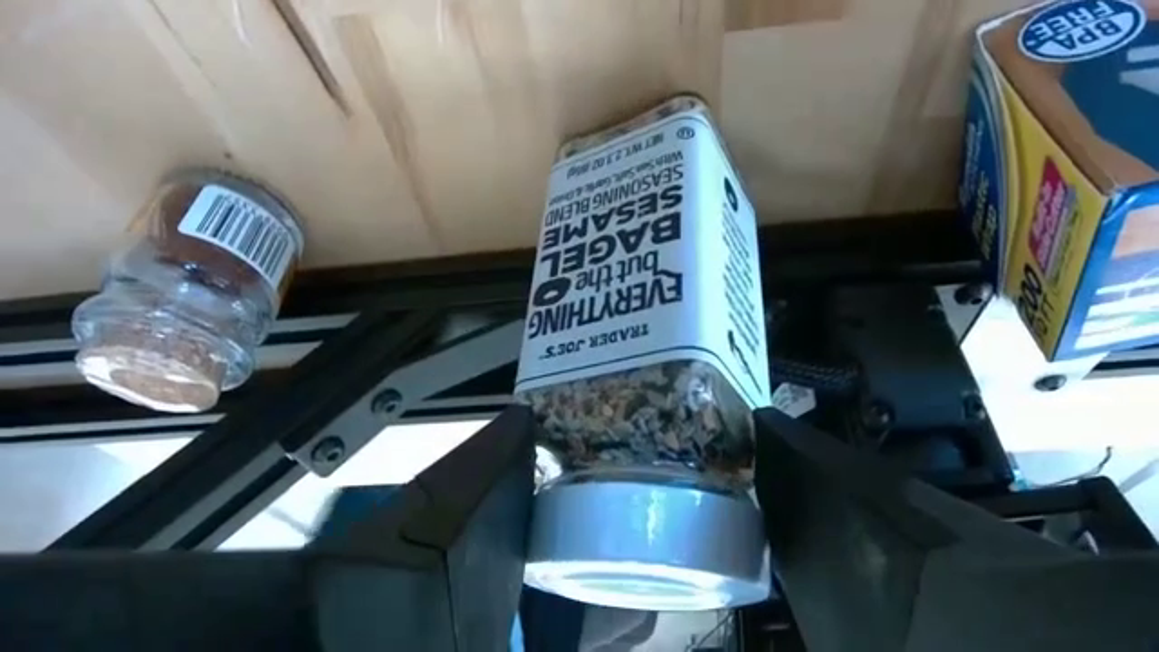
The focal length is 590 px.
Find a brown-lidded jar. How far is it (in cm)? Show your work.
Location: (181, 308)
Opposite edges: (137, 404), (234, 175)
Span in pixels = √((234 − 137)² + (404 − 175)²) = 249 px
Real span ≈ 6.5 cm
Depth = focal length × real span / span in pixels = 590 × 6.5 / 249 = 15.4 cm
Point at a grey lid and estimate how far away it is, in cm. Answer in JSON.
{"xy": [647, 529], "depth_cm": 8.2}
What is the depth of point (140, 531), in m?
0.146
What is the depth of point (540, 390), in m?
0.106
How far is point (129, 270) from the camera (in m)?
0.141
